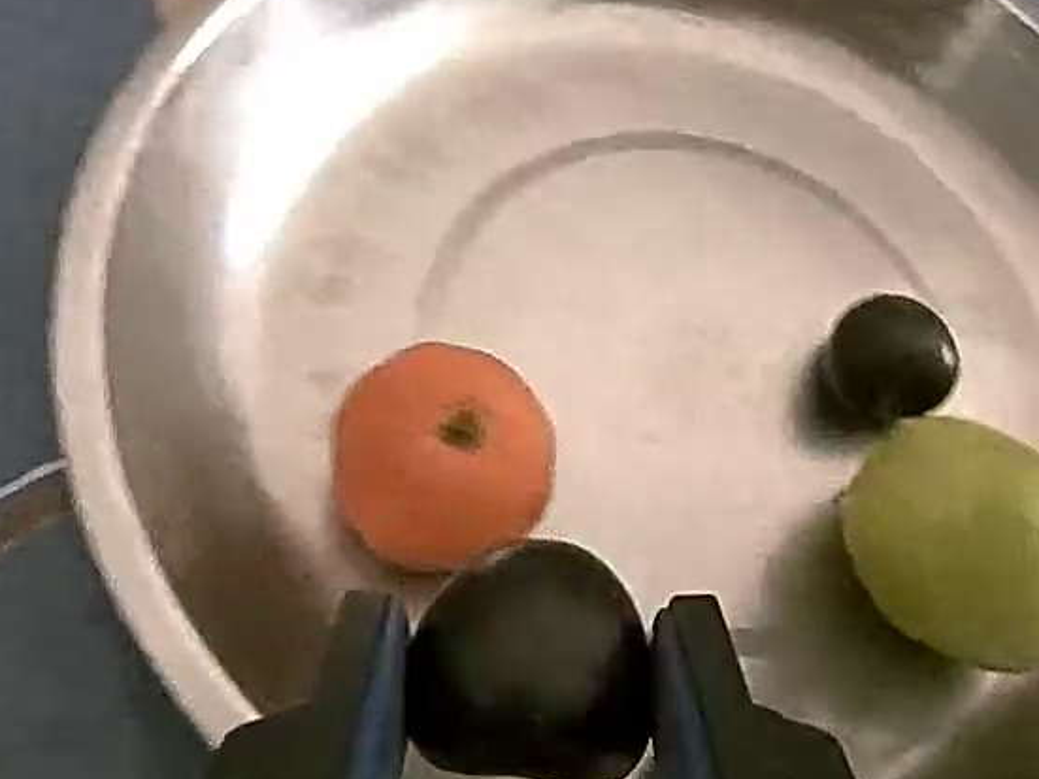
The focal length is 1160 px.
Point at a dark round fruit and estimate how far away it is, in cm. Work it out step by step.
Location: (532, 655)
Edges: (520, 775), (548, 541)
Size in pixels = sqrt((548 - 520)^2 + (775 - 541)^2) = 236 px
True size: about 2.4 cm
Depth = focal length * true size / size in pixels = 1160 * 2.4 / 236 = 11.8 cm
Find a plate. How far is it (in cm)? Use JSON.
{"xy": [606, 119], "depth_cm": 24.4}
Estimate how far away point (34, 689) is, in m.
0.166
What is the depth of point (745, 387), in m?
0.217
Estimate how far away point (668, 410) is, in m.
0.212
